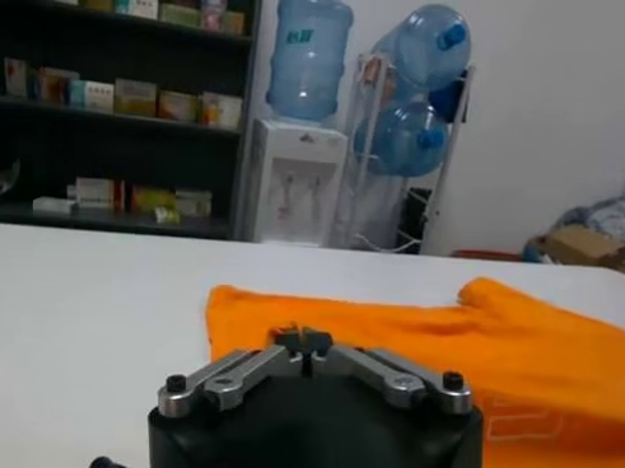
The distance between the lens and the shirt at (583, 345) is 49.8 cm.
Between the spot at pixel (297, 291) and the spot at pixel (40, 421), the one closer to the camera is the spot at pixel (40, 421).
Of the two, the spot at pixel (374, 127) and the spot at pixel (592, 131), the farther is the spot at pixel (592, 131).
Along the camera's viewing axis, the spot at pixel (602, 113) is 222.1 cm out.
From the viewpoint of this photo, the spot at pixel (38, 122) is 152.9 cm away.
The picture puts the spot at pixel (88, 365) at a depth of 32.1 cm.
